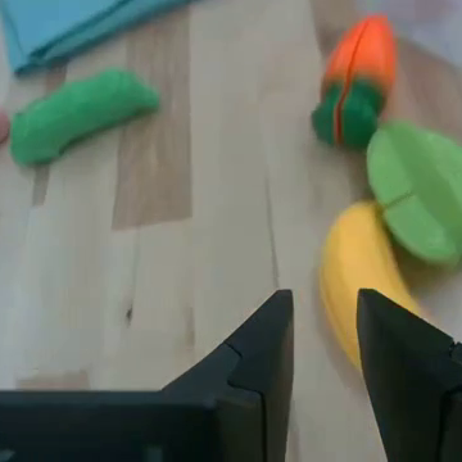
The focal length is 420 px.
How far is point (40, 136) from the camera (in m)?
0.24
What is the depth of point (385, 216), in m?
0.18
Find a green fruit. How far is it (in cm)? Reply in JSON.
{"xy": [434, 186], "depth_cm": 17.9}
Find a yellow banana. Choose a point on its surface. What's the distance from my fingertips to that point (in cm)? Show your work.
Where the fingertips would meet: at (328, 304), depth ≈ 10.9 cm
Yellow banana: at (359, 267), depth ≈ 17.3 cm
Forward = object depth − fingertip depth = 17.3 − 10.9 = 6.4 cm
Right of the fingertips ≈ 2.0 cm
Down from the fingertips ≈ -0.4 cm
Total distance = √(forward² + right² + down²) = √(6.4² + 2.0² + (-0.4)²) = 6.7 cm
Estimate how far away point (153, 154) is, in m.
0.25
